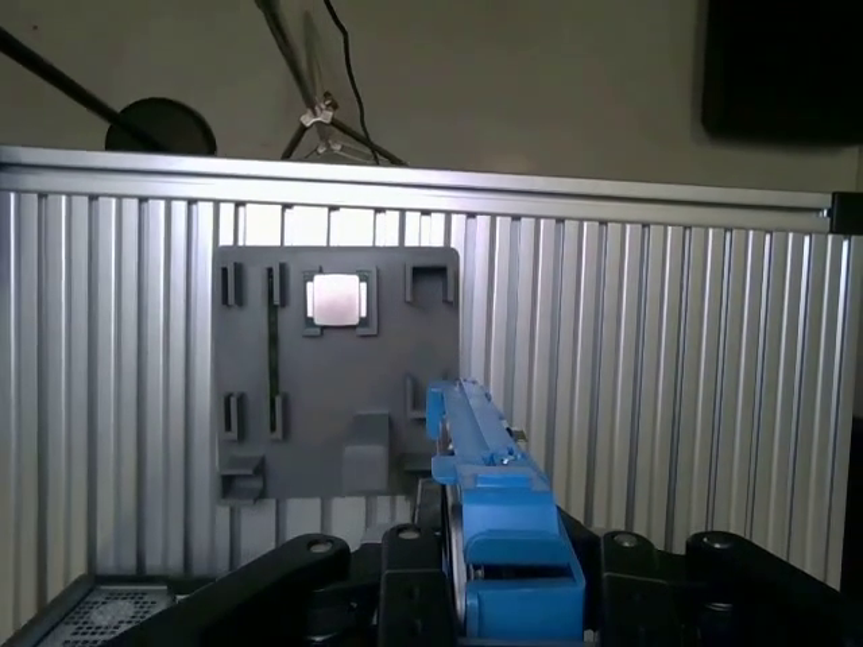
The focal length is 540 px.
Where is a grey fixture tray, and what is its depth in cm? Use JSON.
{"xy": [333, 337], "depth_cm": 45.3}
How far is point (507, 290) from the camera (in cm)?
48.5
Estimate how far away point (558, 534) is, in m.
0.112
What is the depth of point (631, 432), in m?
0.496
